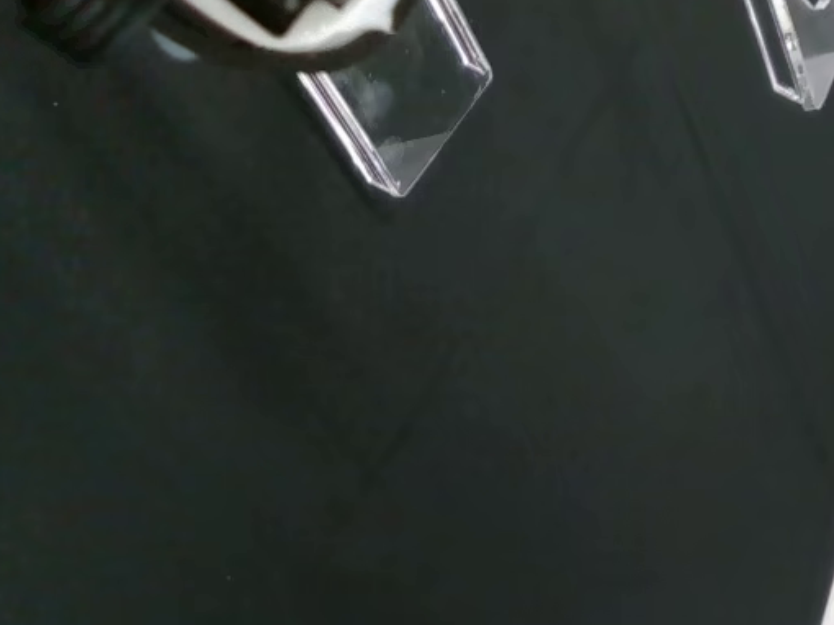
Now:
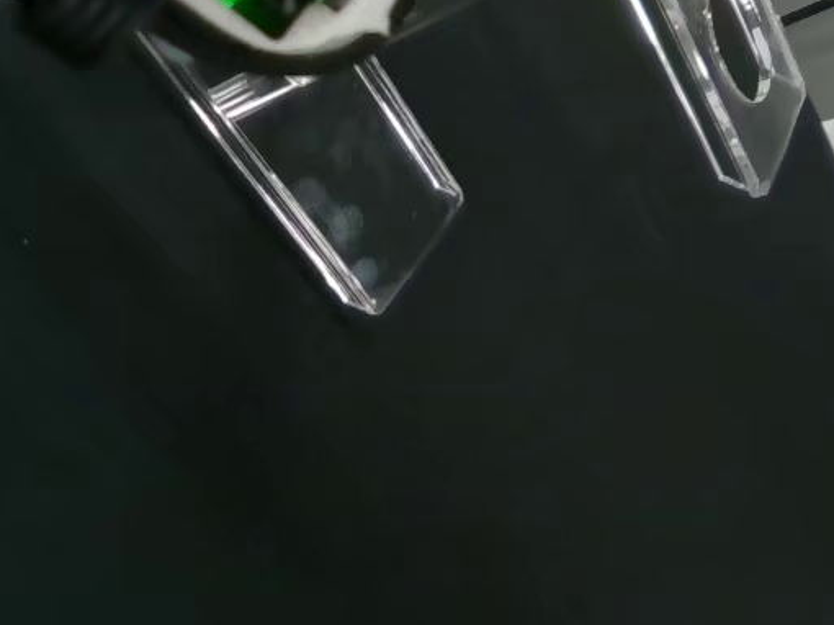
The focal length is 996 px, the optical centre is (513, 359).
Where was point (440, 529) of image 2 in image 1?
[452, 413]
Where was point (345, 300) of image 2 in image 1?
[370, 180]
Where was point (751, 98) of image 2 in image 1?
[813, 3]
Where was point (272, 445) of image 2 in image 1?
[296, 325]
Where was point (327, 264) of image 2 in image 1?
[354, 142]
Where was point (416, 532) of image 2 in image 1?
[429, 415]
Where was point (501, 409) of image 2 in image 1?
[515, 297]
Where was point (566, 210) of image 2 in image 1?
[592, 93]
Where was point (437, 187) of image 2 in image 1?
[466, 64]
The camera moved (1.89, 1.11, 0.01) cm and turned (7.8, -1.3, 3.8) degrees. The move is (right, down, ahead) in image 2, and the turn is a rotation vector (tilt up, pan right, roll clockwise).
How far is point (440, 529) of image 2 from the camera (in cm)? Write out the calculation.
Same point in image 1: (452, 413)
Lens distortion: small
Corrected for the turn = (452, 413) rotated by (-7.8, 1.3, -3.8) degrees = (482, 554)
Parallax in x = 482 - 440 = 42 px
Pixels from centre = 482 - 513 = -31 px
Depth = (focal length * move right - pixels from centre * move ahead) / parallax = (996 * 1.89 - (-31) * 0.01) / 42 = (1882.44 - (-0.31)) / 42 = 1882.75 / 42 = 44.8 cm
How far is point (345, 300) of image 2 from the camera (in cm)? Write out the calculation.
Same point in image 1: (370, 180)
Lens distortion: small
Corrected for the turn = (370, 180) rotated by (-7.8, 1.3, -3.8) degrees = (388, 327)
Parallax in x = 388 - 345 = 43 px
Pixels from centre = 388 - 513 = -125 px
Depth = (focal length * move right - pixels from centre * move ahead) / parallax = (996 * 1.89 - (-125) * 0.01) / 43 = (1882.44 - (-1.25)) / 43 = 1883.69 / 43 = 43.8 cm
